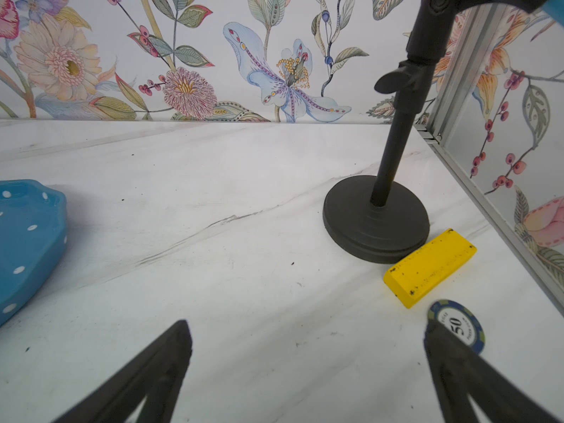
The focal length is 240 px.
Because of the poker chip seen at (x=447, y=311), which side of the frame is the safe lane, left or right?
Answer: left
Which way should a virtual pan shift the view, left or right, so that the yellow block seen at (x=438, y=258) drifts toward the centre?
Answer: right
Starting from the middle of the photo, should the arm slide right or left to avoid the yellow block seen at (x=438, y=258)?
Answer: left
